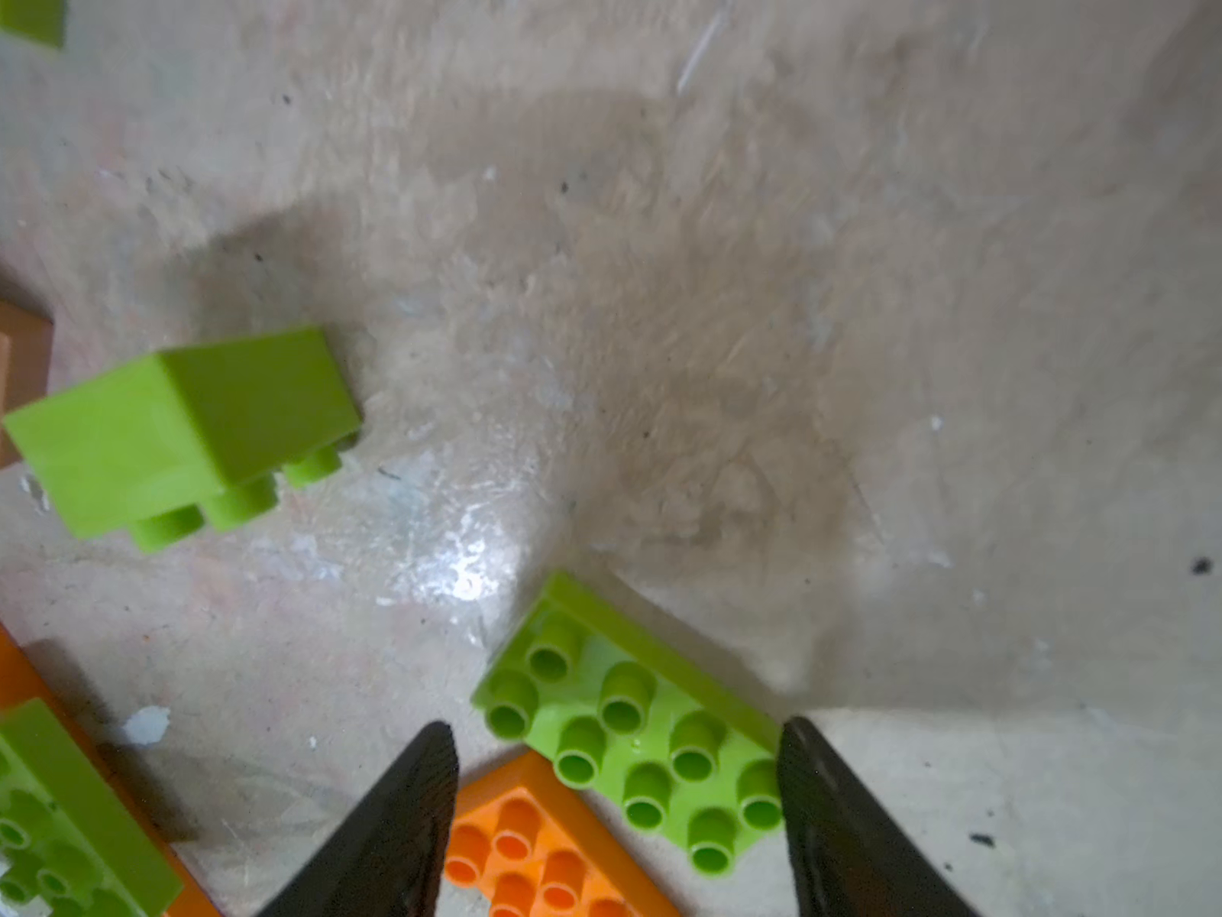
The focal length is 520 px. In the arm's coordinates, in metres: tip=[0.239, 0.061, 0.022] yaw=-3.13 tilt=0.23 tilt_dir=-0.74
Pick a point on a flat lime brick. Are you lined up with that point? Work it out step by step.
Flat lime brick: pixel (628, 730)
Going straight down, the gripper lands at: (617, 742)
Error right in the image ≈ 0.003 m
Error up in the image ≈ 0.004 m
Image right, in the arm's axes = (cos(yaw), sin(yaw)) = (cos(-3.13), sin(-3.13)) = (-1.000, -0.012)
Image up, in the arm's axes = (-sin(yaw), cos(yaw)) = (0.012, -1.000)
Move = error right * image right + error up * image up = 0.003 * (-1.000, -0.012) + 0.004 * (0.012, -1.000) = (-0.003, -0.004) m
New position = tip + move = (0.239, 0.061) + (-0.003, -0.004) = (0.236, 0.057) m
Distance to move = sqrt((-0.003)^2 + (-0.004)^2) = 0.005 m
Lined up (within 0.02 m)? 0.005 < 0.02, so yes
